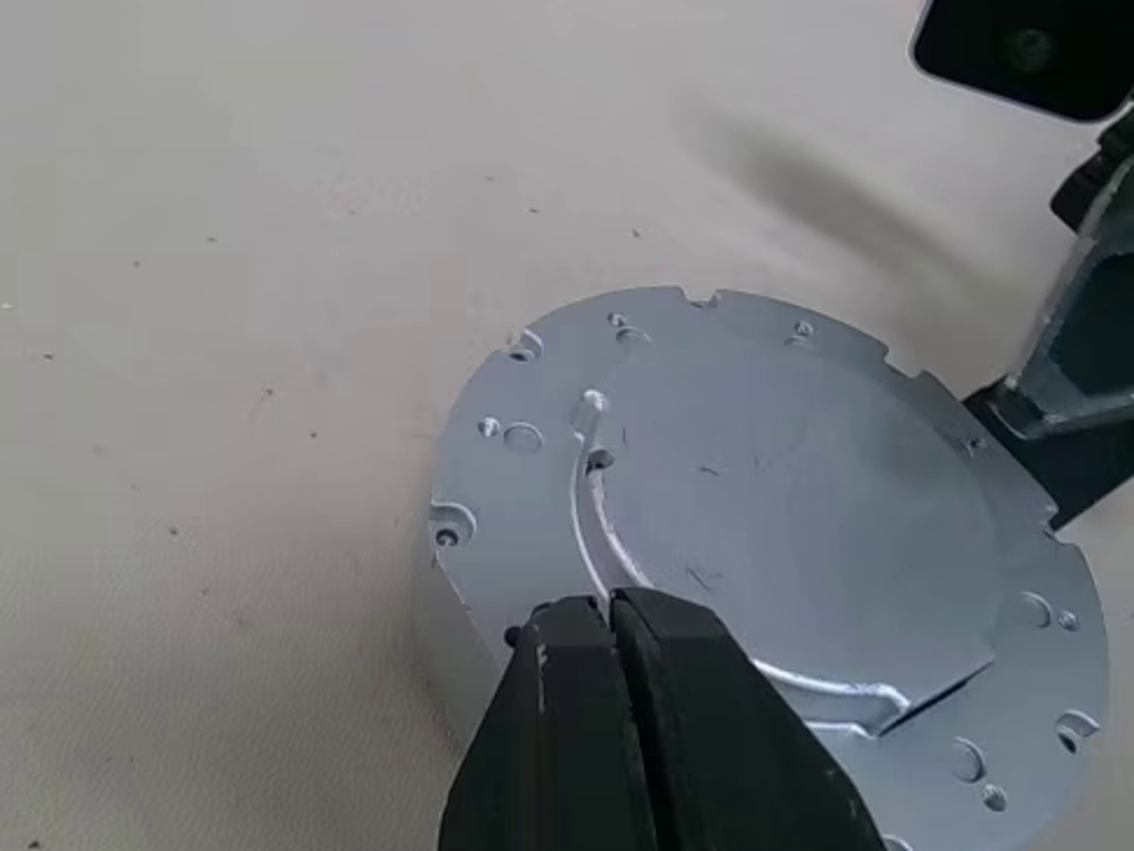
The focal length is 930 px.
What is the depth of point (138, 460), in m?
0.146
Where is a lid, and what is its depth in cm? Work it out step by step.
Position in the image: (785, 514)
Endpoints: (464, 385), (1100, 724)
Size in pixels = √((1100 − 464)² + (724 − 385)²) = 721 px
Physical size ≈ 9.7 cm
Depth = focal length × physical size / size in pixels = 930 × 9.7 / 721 = 12.5 cm
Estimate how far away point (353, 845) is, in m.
0.123
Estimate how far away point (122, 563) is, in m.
0.135
